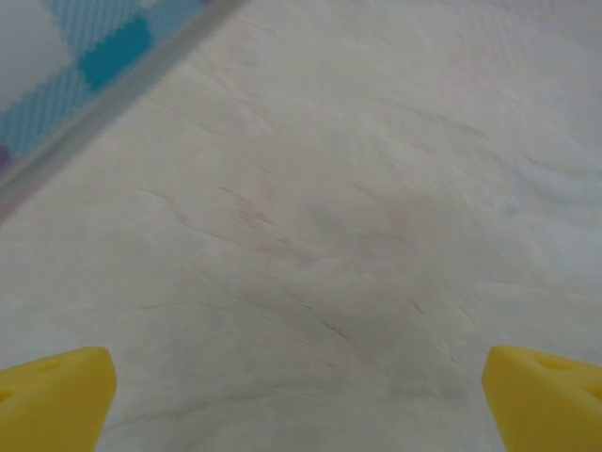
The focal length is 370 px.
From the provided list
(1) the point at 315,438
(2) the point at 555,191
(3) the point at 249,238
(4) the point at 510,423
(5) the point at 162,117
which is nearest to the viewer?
(4) the point at 510,423

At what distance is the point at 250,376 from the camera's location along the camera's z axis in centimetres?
16.4

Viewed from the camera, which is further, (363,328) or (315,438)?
(363,328)

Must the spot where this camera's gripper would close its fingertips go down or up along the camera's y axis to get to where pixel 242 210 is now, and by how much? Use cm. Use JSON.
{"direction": "up", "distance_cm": 4.5}

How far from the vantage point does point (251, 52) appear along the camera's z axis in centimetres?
29.0

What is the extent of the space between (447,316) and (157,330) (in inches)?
5.51

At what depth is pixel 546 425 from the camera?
0.237 feet

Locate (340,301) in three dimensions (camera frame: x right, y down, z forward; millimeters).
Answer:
(23, 37, 184)

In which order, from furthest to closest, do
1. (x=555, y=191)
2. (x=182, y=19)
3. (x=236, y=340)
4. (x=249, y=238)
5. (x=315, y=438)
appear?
(x=182, y=19), (x=555, y=191), (x=249, y=238), (x=236, y=340), (x=315, y=438)

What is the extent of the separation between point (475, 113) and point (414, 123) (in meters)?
0.047

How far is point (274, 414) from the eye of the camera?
0.513ft

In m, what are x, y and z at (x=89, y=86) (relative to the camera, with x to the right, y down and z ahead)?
(-0.182, -0.125, 0.323)

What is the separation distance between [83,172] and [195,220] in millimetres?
80

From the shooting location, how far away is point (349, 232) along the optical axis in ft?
0.673

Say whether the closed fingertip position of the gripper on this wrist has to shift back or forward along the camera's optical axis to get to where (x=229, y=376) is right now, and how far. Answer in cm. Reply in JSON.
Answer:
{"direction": "forward", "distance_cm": 7.1}

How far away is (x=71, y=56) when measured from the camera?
0.976 ft

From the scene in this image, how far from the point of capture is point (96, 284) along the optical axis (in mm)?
185

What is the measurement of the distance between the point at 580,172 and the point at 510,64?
0.365ft

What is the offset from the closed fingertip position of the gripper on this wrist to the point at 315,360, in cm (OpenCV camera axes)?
(0.8, 2.6, 7.6)

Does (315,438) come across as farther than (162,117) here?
No

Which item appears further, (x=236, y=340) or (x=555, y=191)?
(x=555, y=191)

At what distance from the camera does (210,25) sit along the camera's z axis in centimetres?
32.4

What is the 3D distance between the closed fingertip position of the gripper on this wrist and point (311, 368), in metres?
0.079

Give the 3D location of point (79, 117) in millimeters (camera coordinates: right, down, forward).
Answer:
(-162, -82, 273)

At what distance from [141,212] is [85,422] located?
143 millimetres

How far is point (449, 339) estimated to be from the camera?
6.88 inches
